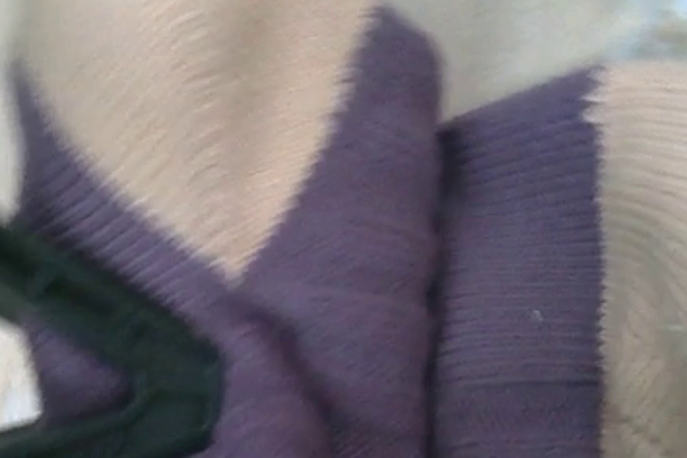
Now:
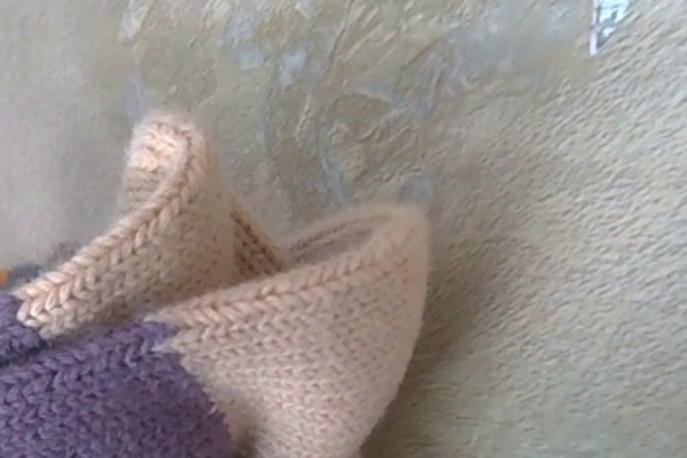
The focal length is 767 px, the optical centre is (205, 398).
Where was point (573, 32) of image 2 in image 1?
out of view
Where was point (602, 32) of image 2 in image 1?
out of view
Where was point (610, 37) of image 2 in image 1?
out of view
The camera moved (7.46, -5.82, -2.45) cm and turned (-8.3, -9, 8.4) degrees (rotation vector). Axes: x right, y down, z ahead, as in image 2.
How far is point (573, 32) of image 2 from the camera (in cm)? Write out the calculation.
In image 1: out of view, so can't triangulate
Depth ≈ 7.1 cm
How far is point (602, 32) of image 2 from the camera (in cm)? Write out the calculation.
In image 1: out of view, so can't triangulate
Depth ≈ 6.9 cm
